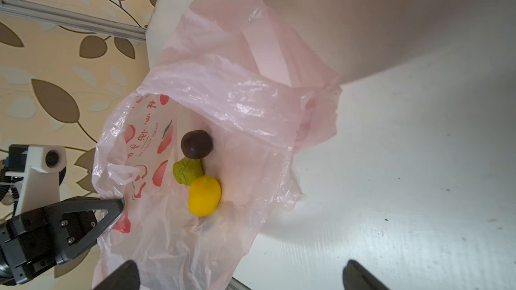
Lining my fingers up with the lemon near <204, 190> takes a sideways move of 6.9 centimetres to the left.
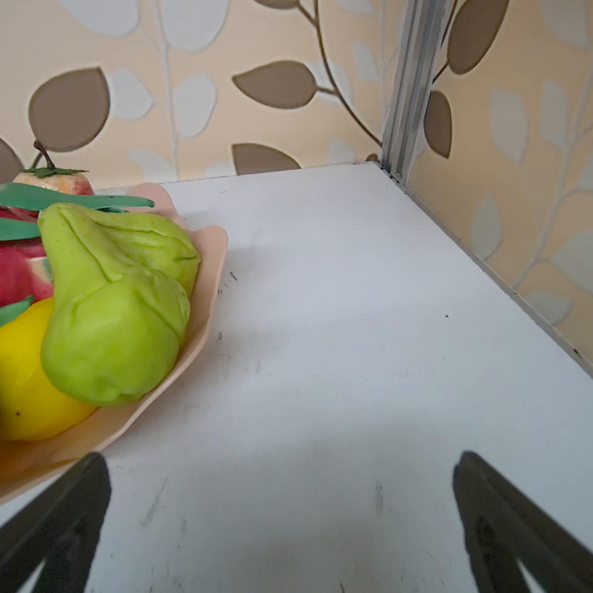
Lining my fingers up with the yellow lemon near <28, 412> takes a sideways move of 11.2 centimetres to the left.
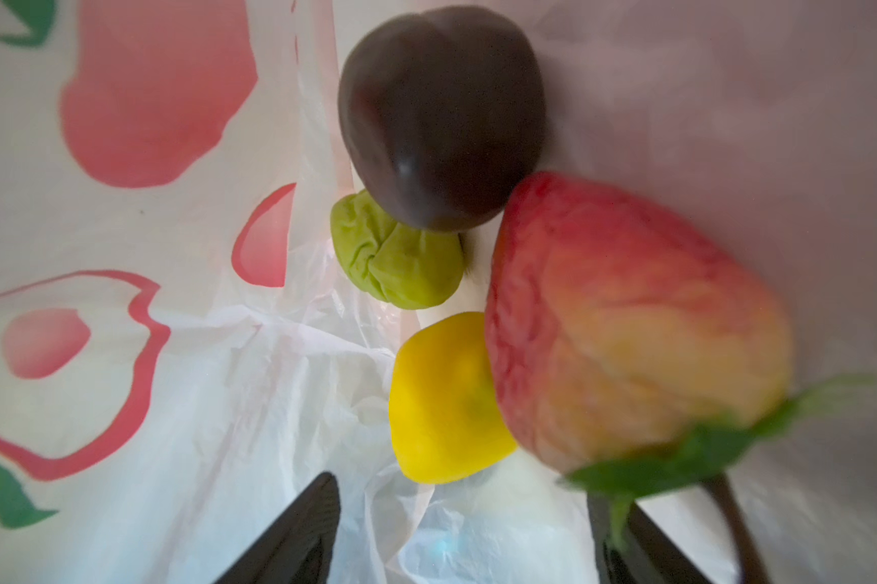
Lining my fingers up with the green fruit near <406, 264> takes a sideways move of 2.3 centimetres to the left.
